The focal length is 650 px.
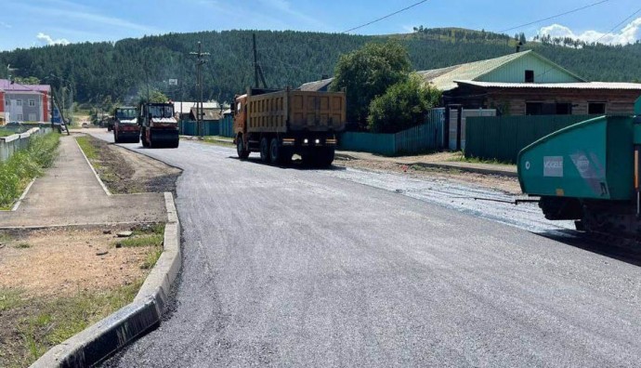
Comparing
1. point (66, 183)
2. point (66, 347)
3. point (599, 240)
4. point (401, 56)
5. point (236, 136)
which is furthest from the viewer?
point (401, 56)

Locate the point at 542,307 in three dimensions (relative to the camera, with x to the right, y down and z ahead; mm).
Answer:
(2050, 1139, 6000)

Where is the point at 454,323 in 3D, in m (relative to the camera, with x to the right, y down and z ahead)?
(1.14, 1.18, 5.50)

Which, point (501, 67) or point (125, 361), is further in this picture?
point (501, 67)

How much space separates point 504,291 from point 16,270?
207 inches

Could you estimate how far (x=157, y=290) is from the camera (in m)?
6.01

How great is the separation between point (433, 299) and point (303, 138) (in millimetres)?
18893

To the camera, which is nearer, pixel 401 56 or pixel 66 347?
pixel 66 347

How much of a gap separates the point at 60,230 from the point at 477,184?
480 inches

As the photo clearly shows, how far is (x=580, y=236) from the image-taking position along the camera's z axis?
32.6ft

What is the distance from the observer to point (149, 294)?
5.89 metres

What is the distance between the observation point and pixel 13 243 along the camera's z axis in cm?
879

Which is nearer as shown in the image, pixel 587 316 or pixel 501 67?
pixel 587 316

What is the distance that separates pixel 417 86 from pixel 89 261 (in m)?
28.2

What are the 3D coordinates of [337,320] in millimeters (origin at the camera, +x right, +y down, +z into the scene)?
(149, 1179, 5617)

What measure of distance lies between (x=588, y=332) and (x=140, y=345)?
3.62 metres

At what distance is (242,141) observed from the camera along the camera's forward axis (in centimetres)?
3027

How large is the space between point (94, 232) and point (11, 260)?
2.06 meters

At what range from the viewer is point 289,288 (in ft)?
21.9

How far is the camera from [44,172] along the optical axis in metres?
20.2

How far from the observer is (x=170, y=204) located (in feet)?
41.8

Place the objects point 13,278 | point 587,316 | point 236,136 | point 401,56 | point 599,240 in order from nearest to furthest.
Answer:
point 587,316, point 13,278, point 599,240, point 236,136, point 401,56

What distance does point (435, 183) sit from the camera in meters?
18.7
